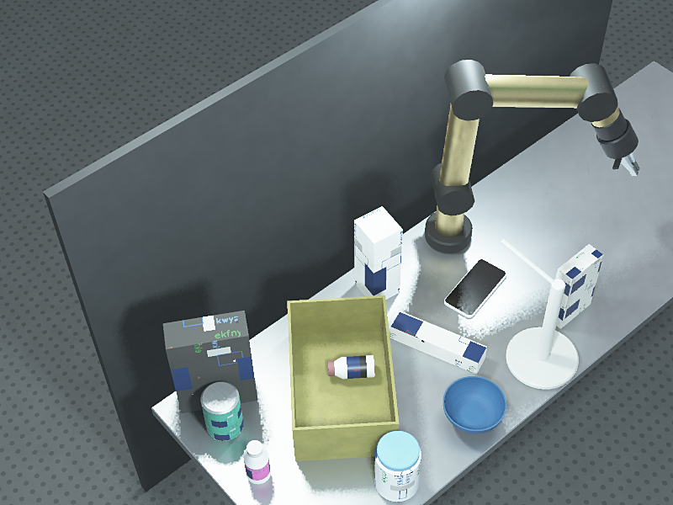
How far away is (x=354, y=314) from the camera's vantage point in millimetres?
2301

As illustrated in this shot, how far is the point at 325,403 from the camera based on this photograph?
2.243 meters

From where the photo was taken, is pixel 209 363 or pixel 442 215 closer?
pixel 209 363

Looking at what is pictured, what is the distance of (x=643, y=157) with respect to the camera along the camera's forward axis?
2.657 metres

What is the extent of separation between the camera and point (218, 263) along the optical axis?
2405 mm

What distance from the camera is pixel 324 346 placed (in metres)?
2.331

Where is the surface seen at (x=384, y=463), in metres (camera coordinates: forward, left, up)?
(2.014, -0.086, -0.382)

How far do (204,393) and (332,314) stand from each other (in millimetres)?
326

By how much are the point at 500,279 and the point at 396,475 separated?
588mm

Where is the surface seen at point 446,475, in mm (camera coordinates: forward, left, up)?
(2140, -211, -430)

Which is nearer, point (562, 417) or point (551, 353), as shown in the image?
point (551, 353)

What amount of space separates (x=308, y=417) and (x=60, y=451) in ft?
3.102

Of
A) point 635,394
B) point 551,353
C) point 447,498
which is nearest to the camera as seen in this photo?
point 551,353

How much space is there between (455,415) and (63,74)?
2165 mm

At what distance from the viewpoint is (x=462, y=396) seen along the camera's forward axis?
2.238 meters

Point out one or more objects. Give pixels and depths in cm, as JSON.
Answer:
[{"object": "jar", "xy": [397, 466], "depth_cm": 200.8}, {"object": "box", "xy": [209, 357], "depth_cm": 210.5}]

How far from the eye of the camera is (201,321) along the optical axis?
2.097 metres

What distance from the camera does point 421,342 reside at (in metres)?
2.296
